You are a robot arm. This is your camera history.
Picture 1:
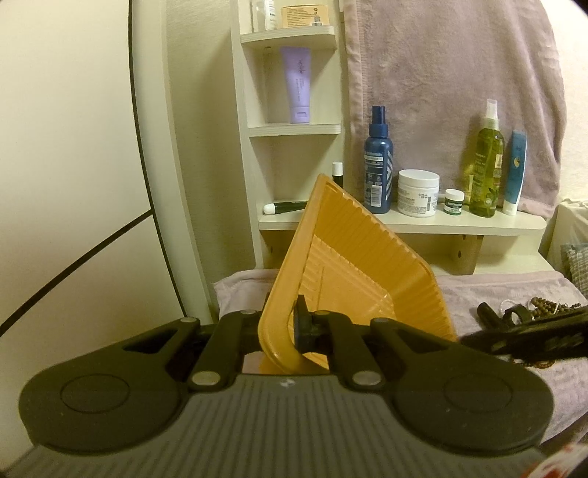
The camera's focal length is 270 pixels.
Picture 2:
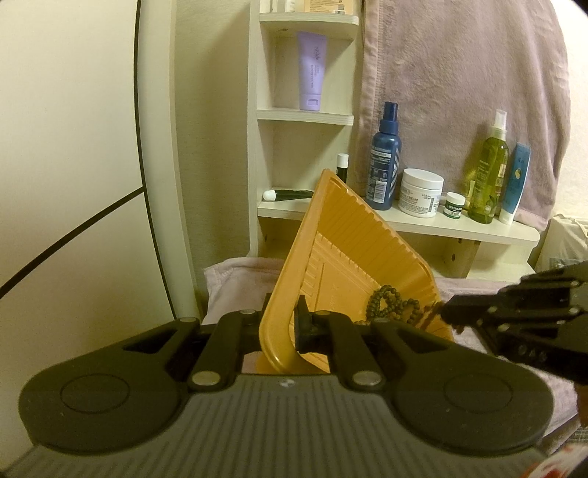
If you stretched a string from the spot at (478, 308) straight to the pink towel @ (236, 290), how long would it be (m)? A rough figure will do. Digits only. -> 0.30
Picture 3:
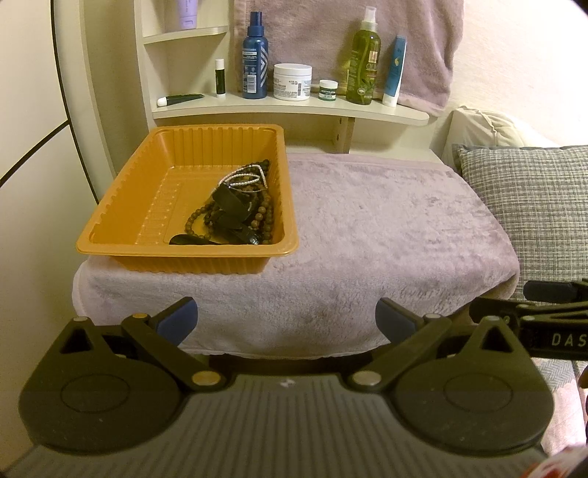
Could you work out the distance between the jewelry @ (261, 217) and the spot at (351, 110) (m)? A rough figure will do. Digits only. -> 0.25
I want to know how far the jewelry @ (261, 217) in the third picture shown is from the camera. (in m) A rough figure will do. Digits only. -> 0.29
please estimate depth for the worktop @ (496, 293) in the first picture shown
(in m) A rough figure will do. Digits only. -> 0.32
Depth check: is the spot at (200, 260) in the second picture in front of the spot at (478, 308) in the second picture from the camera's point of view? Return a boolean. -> false
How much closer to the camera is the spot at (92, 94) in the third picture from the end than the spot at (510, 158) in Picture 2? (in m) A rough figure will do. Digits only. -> 0.04
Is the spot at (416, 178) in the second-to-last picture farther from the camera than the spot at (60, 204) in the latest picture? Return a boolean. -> false
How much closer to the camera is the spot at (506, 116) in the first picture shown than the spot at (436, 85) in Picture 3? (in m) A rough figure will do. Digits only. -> 0.13
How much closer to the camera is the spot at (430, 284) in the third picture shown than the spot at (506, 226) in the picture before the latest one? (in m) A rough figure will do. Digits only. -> 0.06
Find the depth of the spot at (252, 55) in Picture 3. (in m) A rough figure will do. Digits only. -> 0.36
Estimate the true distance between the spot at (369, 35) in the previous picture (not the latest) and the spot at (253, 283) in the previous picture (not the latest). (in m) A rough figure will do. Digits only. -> 0.40
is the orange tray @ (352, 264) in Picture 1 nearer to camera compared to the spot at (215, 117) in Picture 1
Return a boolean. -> true
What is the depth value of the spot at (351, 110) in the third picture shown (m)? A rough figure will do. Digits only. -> 0.40
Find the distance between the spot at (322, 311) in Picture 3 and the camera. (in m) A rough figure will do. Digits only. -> 0.30
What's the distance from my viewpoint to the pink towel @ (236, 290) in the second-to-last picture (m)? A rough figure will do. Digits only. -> 0.37
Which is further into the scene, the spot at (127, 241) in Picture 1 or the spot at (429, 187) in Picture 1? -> spot at (127, 241) in Picture 1
